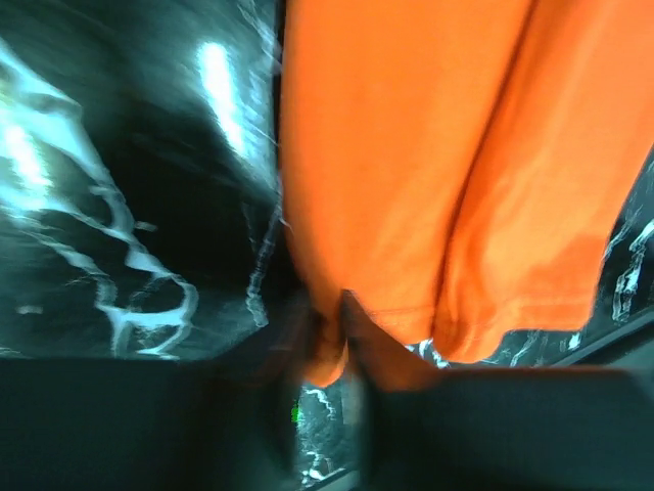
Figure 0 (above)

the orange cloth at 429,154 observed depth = 14.7 centimeters
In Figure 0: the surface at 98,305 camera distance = 11.9 centimeters
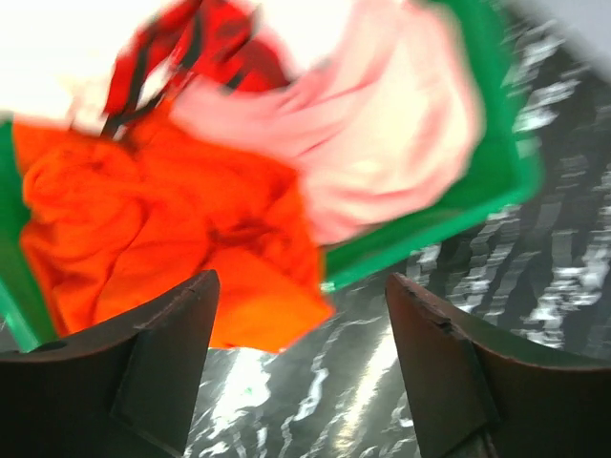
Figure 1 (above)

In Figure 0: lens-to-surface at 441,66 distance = 13.4 centimeters
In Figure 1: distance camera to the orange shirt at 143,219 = 24.2 centimeters
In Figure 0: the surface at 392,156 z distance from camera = 14.0 centimeters
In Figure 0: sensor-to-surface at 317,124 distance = 12.2 centimeters
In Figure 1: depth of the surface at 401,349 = 12.7 centimeters
